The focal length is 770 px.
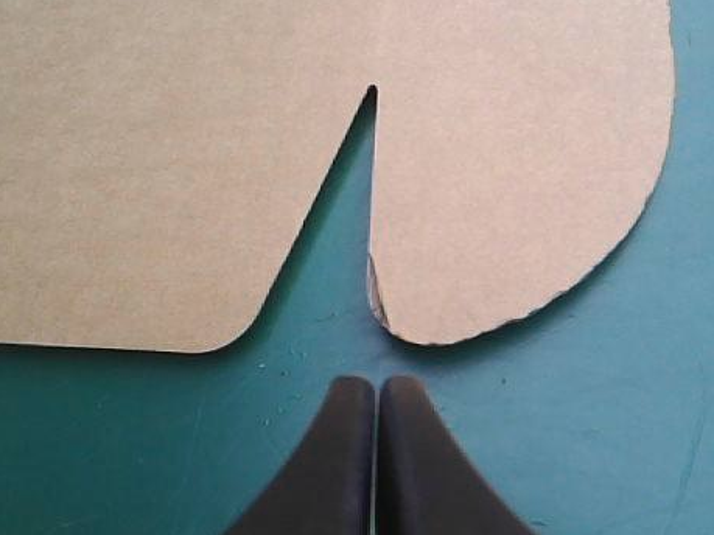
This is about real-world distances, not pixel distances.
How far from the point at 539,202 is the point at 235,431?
114 millimetres

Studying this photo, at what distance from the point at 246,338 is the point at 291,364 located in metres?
0.02

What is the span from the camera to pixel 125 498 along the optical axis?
22.6 centimetres

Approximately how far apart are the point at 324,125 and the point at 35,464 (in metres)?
0.14

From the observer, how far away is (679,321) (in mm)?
222

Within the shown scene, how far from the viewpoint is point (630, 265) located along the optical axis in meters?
0.23

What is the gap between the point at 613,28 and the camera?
25.7 centimetres

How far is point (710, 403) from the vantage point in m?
0.21

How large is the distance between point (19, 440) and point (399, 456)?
0.18 meters

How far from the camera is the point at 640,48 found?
253mm

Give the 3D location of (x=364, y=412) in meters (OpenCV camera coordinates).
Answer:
(0.001, 0.020, 0.105)

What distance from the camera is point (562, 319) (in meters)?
0.23

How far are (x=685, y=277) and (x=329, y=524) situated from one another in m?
0.18

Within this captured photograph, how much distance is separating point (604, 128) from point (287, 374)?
0.13 m

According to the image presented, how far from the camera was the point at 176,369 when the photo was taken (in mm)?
237

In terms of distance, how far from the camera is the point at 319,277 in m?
0.24

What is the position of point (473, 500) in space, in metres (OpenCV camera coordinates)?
(0.013, 0.025, 0.085)

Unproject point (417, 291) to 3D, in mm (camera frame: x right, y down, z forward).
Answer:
(18, 7, 232)
